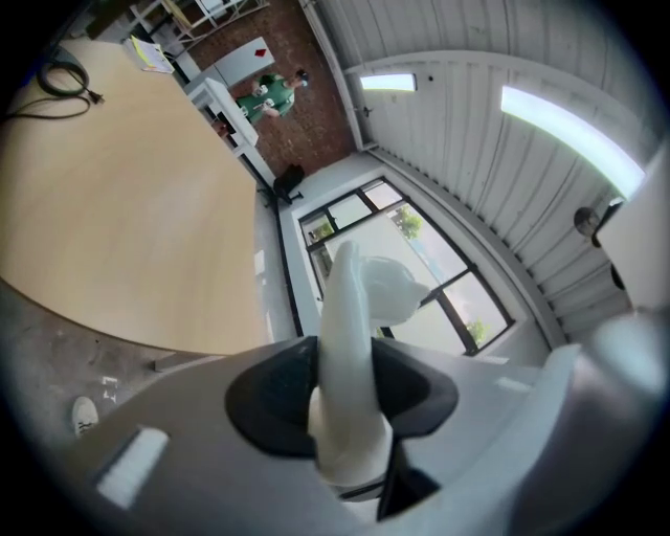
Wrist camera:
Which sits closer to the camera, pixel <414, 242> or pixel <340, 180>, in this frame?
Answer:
pixel <414, 242>
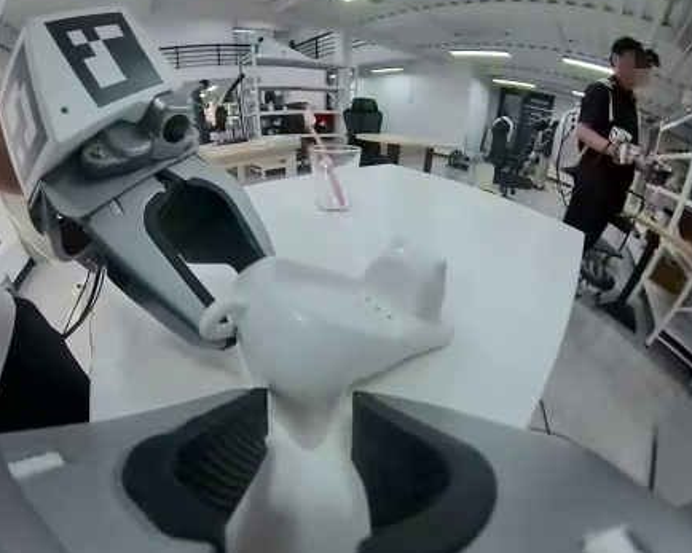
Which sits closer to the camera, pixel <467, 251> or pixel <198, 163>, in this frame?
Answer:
pixel <198, 163>
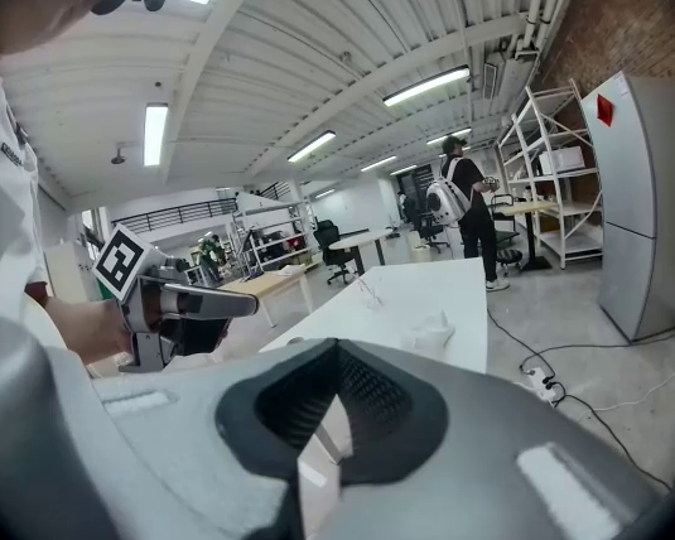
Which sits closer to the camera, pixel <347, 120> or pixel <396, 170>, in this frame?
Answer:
pixel <347, 120>
